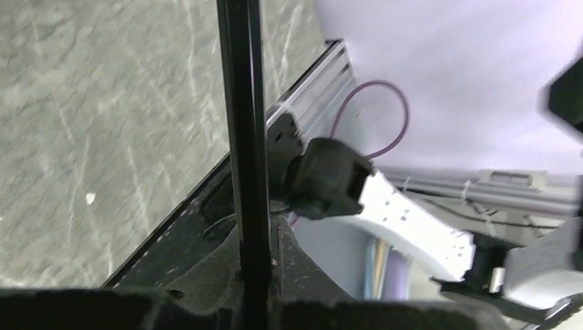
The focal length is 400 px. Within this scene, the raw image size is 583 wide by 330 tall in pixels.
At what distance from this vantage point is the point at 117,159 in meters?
0.36

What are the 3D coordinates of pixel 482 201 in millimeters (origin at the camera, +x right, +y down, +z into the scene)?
(334, 64, 694)

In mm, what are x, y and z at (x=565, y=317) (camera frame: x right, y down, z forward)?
(375, 210, 539)

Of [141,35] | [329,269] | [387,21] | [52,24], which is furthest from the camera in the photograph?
[329,269]

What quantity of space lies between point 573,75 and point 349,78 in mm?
542

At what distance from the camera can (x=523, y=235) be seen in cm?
68.1

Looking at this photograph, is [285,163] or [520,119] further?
[520,119]

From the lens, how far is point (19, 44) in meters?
0.29

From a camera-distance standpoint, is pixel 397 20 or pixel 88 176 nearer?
pixel 88 176

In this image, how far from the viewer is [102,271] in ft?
1.18

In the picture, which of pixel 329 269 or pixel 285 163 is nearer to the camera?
pixel 285 163

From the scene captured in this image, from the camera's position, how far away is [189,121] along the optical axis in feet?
1.40

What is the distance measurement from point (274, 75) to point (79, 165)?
0.28 metres

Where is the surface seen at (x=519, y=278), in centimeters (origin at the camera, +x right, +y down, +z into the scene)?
(26.2, 13.1, 45.4)

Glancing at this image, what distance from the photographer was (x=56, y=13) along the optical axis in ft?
1.02

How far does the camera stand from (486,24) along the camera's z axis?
0.54 metres

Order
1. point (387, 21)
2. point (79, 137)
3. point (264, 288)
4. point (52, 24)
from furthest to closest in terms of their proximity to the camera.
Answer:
point (387, 21), point (79, 137), point (52, 24), point (264, 288)

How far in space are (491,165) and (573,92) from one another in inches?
22.46

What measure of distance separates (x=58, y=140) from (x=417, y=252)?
398 mm

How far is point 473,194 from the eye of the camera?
700 mm

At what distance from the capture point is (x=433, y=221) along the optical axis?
1.548 feet

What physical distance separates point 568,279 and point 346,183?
233mm

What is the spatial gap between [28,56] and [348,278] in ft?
2.13
